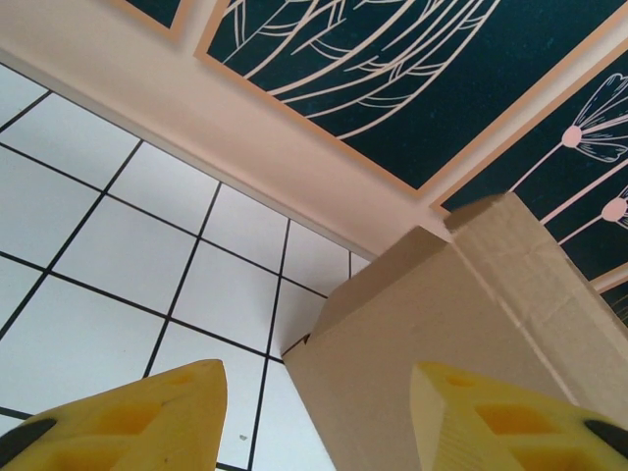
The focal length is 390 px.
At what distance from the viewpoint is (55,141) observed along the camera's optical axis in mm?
376

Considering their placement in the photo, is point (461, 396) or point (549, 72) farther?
point (549, 72)

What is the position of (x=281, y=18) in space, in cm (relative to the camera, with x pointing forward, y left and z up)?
(38.6, 3.1, 22.0)

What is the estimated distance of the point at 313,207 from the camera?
1.801 feet

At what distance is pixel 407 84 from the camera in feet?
1.392

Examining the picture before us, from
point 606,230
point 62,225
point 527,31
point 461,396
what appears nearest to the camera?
point 461,396

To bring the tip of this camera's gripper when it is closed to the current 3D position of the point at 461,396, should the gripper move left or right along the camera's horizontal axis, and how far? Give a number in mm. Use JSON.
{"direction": "right", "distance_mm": 27}

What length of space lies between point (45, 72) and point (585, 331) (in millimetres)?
556

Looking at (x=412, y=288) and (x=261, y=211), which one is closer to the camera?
(x=412, y=288)

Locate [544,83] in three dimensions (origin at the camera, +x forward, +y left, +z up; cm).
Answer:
(41.3, -24.9, 16.5)

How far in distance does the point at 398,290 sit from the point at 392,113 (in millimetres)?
254

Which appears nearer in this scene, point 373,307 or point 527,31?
point 373,307

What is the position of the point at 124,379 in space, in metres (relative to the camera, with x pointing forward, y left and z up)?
(0.289, 0.141, -0.106)

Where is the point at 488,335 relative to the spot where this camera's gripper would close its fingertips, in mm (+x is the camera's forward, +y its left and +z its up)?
(145, -108, -26)

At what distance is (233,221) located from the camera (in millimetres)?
450

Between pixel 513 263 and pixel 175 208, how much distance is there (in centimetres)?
32.5

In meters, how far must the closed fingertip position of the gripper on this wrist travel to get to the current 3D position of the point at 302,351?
0.272

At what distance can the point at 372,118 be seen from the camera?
45.3 cm

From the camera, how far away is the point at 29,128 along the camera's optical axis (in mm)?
368

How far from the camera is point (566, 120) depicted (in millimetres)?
439

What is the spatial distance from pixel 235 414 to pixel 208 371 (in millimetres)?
268

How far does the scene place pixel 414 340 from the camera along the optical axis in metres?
0.272

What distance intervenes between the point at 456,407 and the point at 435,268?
7.62 inches

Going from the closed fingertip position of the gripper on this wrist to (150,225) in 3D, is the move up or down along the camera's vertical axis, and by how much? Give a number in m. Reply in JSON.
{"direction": "up", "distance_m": 0.047}

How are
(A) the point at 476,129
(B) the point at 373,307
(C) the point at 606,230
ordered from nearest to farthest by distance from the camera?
1. (B) the point at 373,307
2. (A) the point at 476,129
3. (C) the point at 606,230

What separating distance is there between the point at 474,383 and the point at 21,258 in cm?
33.8

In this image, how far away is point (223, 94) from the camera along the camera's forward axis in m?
0.444
